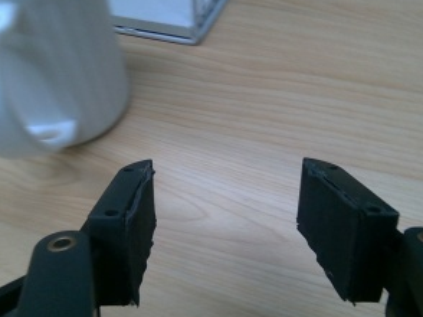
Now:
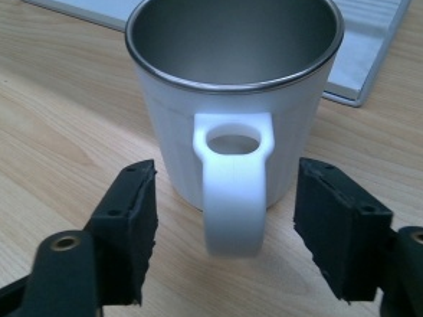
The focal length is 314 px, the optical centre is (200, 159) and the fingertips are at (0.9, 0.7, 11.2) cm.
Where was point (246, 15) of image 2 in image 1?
out of view
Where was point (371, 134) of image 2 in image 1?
[206, 64]
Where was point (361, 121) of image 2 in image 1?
[198, 56]
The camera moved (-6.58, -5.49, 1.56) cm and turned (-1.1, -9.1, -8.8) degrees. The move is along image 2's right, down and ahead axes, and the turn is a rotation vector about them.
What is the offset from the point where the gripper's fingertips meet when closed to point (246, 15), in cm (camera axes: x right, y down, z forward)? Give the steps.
Match in image 1: out of view, so can't triangulate
Depth ≈ 14.2 cm
Right of the camera = (x - centre x) · depth / focal length = (246 - 200) · 14.2 / 314 = 2.1 cm
Down from the camera = (y - centre y) · depth / focal length = (15 - 159) · 14.2 / 314 = -6.5 cm
From the fingertips = (right, down, depth) - fingertips = (2.1, -6.5, 14.2) - (0.9, 0.7, 11.2) = (1.2, -7.2, 3.0) cm
Between the fingers? no
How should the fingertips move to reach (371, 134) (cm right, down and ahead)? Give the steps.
Match in image 1: (206, 64)
Lens distortion: small
Corrected for the turn = (206, 64) rotated by (1.1, 9.1, 8.8) degrees = (272, 61)
Disparity in x = 272 - 371 = -99 px
Pixels from centre = 272 - 200 = 72 px
Depth = (focal length · move right - pixels from centre · move ahead) / disparity = (314 · (-6.58) - 72 · 1.56) / (-99) = (-2066.12 - 112.32) / (-99) = -2178.44 / (-99) = 22.0 cm
Right of the camera = (x - centre x) · depth / focal length = (371 - 200) · 22.0 / 314 = 12.0 cm
Down from the camera = (y - centre y) · depth / focal length = (134 - 159) · 22.0 / 314 = -1.8 cm
From the fingertips = (right, down, depth) - fingertips = (12.0, -1.8, 22.0) - (0.9, 0.7, 11.2) = (11.1, -2.5, 10.8) cm
Between the fingers? no
